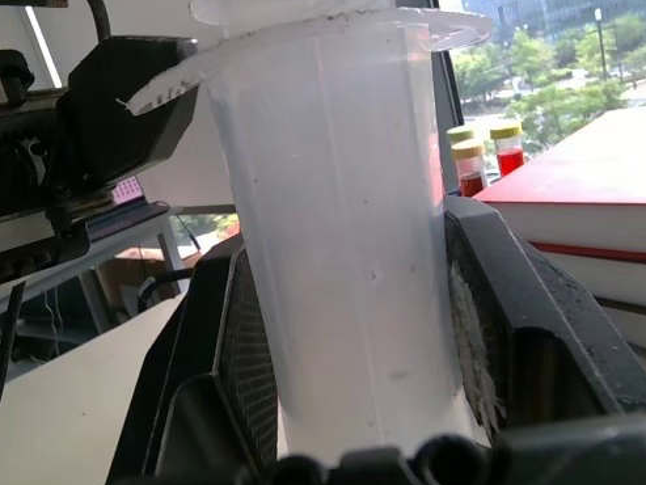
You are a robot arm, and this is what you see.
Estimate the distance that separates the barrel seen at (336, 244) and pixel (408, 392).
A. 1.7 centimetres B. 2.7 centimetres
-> B
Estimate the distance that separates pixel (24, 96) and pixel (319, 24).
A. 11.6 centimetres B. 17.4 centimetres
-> A
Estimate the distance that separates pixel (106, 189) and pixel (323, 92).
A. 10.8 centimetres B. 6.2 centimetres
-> A
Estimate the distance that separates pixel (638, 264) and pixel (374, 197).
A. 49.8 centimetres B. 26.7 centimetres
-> B
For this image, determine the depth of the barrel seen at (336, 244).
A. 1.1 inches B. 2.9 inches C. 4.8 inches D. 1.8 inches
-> B
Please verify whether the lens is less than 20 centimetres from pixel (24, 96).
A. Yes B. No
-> A
